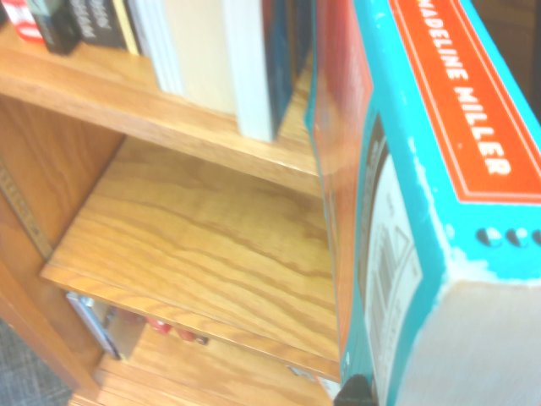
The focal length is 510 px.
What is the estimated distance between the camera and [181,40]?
25.9 cm

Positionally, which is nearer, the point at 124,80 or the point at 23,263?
the point at 124,80

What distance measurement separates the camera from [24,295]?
56.2 centimetres

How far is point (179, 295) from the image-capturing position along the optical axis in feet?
1.905

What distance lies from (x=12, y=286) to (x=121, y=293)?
0.109 meters

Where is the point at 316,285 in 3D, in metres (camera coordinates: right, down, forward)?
(0.052, 0.102, 0.597)

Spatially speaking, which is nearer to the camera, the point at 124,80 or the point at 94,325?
the point at 124,80

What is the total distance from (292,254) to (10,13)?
1.340ft

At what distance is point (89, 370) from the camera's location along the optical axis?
880mm

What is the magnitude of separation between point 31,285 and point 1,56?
347 millimetres

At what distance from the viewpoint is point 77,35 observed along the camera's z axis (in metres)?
0.299

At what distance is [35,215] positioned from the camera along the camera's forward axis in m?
0.545

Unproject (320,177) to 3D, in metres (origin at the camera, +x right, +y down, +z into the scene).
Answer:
(0.024, -0.010, 0.253)

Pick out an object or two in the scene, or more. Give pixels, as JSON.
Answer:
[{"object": "book", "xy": [423, 169]}]

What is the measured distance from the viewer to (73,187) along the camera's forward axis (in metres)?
0.599

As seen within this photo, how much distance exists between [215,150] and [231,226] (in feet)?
1.166

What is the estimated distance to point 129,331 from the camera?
885 millimetres

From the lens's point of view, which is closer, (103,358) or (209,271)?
(209,271)
